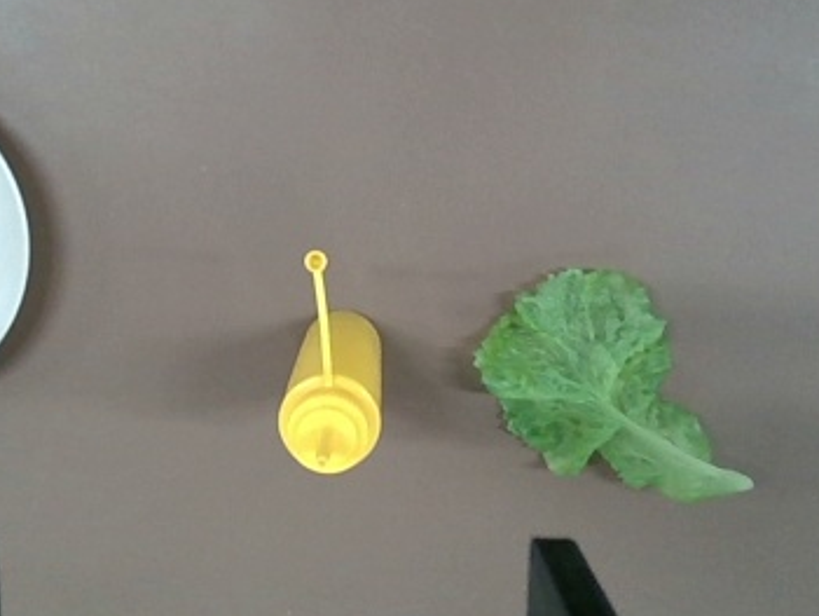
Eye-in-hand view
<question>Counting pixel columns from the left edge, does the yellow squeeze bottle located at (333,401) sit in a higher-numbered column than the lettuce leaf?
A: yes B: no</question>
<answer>B</answer>
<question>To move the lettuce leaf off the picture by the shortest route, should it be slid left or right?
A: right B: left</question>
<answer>A</answer>
